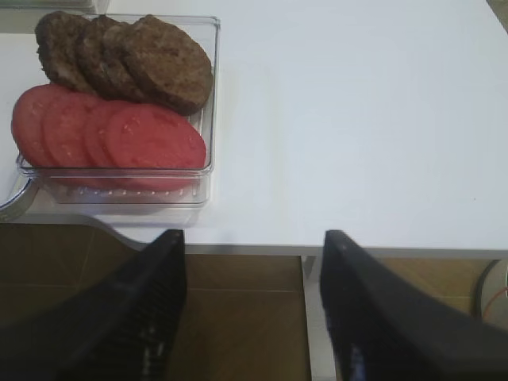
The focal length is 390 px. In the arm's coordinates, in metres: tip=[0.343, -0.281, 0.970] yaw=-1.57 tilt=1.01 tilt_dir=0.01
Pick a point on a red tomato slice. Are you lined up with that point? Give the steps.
Red tomato slice: pixel (30, 107)
Where the gripper would land, going straight down: (258, 359)
Gap right in the image ≈ -0.158 m
Gap up in the image ≈ 0.151 m
Image right, in the arm's axes = (cos(yaw), sin(yaw)) = (cos(-1.57), sin(-1.57)) = (0.001, -1.000)
Image up, in the arm's axes = (-sin(yaw), cos(yaw)) = (1.000, 0.001)
Move = gap right × image right + gap up × image up = -0.158 × (0.001, -1.000) + 0.151 × (1.000, 0.001) = (0.151, 0.158) m
Target = tip + move = (0.343, -0.281) + (0.151, 0.158) = (0.494, -0.123) m
Distance to move = √(0.151² + 0.158²) = 0.219 m
Lined up (within 0.02 m)? 0.219 ≥ 0.02, so no
